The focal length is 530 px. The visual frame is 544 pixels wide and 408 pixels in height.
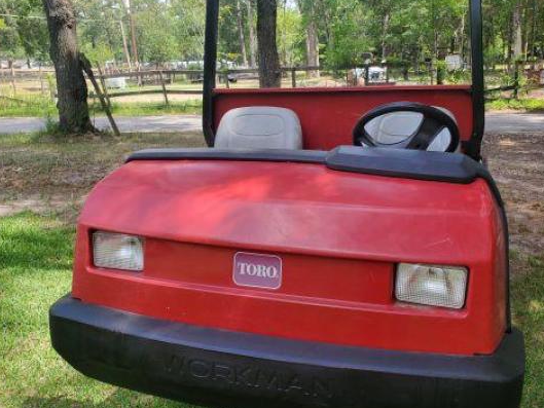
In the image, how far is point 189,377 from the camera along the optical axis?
1564 mm

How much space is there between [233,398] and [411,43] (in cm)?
3285

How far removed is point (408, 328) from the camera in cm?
145

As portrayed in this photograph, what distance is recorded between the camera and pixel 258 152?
6.17 feet

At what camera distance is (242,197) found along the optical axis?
1648 millimetres

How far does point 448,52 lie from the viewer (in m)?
17.0

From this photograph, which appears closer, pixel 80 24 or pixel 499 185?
pixel 499 185

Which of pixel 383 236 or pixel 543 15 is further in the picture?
pixel 543 15

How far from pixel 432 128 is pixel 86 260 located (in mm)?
1572

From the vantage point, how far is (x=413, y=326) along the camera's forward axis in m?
1.45

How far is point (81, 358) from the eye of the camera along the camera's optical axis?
1.74m

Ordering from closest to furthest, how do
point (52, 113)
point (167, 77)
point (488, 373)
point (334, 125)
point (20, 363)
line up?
point (488, 373) < point (20, 363) < point (334, 125) < point (52, 113) < point (167, 77)

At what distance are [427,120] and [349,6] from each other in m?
29.0

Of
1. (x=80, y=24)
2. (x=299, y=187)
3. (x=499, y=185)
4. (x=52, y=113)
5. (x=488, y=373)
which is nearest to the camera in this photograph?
(x=488, y=373)

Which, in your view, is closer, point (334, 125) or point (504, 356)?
point (504, 356)

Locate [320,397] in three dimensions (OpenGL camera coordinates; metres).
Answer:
(0.13, -0.53, -1.45)

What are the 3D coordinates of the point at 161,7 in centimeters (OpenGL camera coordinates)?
(-1465, 2618, -7142)

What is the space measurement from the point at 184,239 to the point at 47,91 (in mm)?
24822

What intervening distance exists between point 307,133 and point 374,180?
1.74 m

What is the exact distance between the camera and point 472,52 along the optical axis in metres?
2.63

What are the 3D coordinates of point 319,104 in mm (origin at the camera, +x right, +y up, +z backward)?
(293, 617, -3286)

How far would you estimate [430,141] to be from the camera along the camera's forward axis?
240cm

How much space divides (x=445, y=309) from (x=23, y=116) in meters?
18.3
